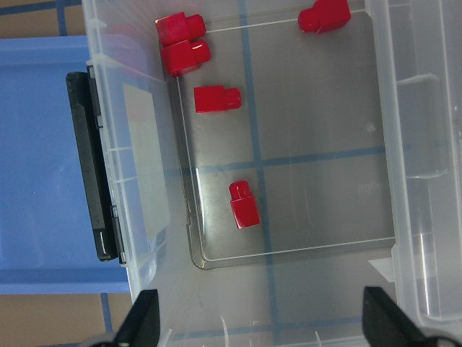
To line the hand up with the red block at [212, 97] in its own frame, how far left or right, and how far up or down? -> Left: 3.9 cm, up: 12.2 cm.
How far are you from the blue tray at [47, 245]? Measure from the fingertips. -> 41.5 cm.
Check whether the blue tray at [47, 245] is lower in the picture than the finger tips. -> No.
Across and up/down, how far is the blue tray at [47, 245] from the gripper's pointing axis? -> Left: 27.6 cm, down: 7.6 cm.
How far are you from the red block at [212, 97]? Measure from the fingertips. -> 29.3 cm.
